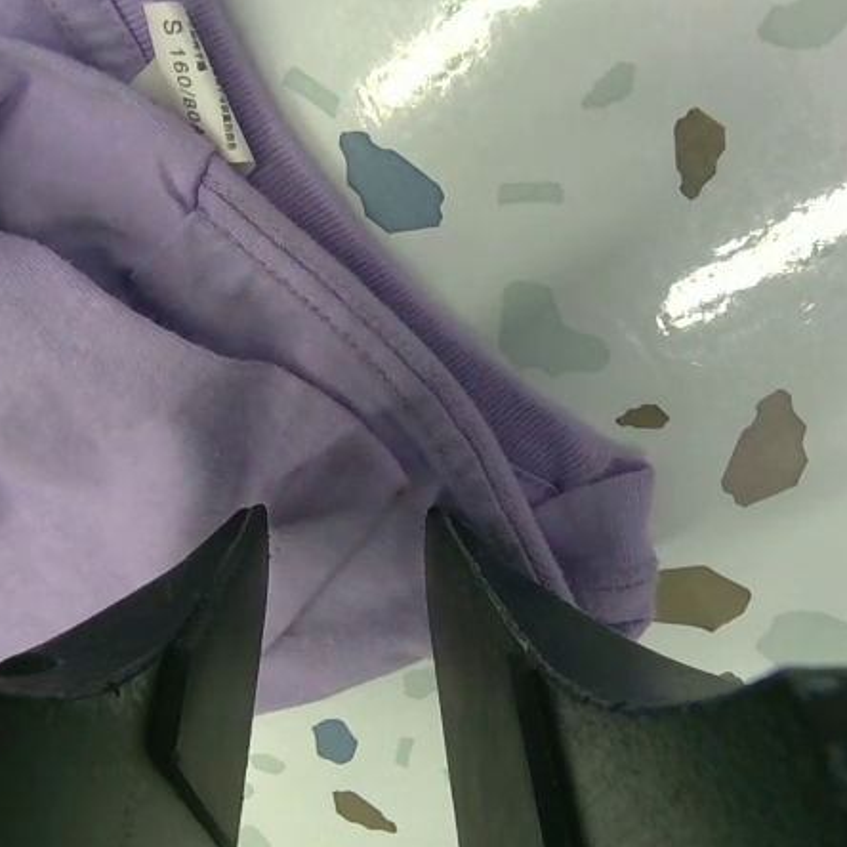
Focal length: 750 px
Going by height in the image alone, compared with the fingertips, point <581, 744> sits lower.
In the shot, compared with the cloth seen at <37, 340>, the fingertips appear lower.
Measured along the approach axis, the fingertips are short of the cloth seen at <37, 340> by 1.5 centimeters.
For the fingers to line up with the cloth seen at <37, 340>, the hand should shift 5.3 centimeters left.
